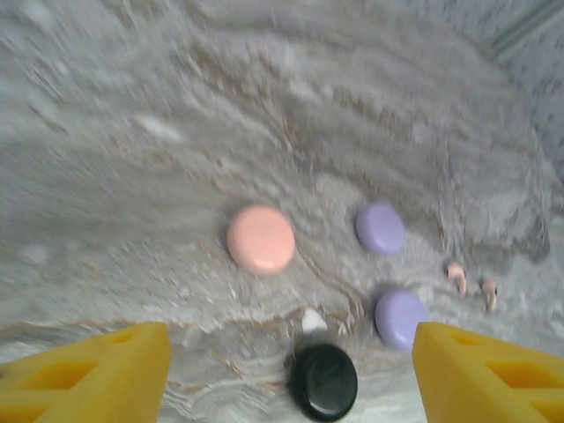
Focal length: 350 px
<question>Is the pink disc at (261,239) wider than a width of 7 cm?</question>
<answer>no</answer>
<question>Which 3D move takes the pink disc at (261,239) to the black round disc at (325,381), stated as camera left/right, up/down and forward/back distances? Answer in cm. A rough figure will do.</question>
<answer>right by 4 cm / down by 9 cm / back by 1 cm</answer>
